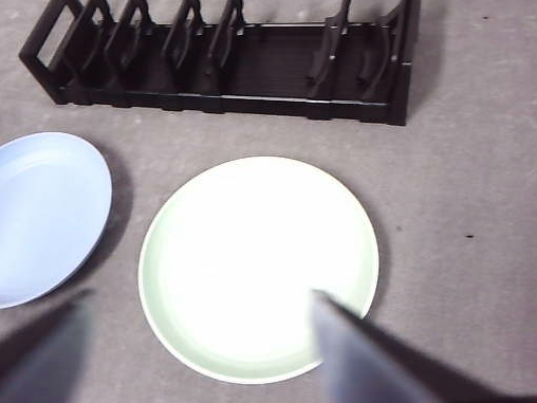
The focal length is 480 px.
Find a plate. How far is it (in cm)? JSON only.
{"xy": [259, 231], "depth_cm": 43.3}
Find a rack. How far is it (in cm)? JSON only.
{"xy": [336, 67], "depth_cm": 48.6}
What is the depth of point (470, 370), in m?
0.337
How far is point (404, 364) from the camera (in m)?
0.091
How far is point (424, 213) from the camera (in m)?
0.401
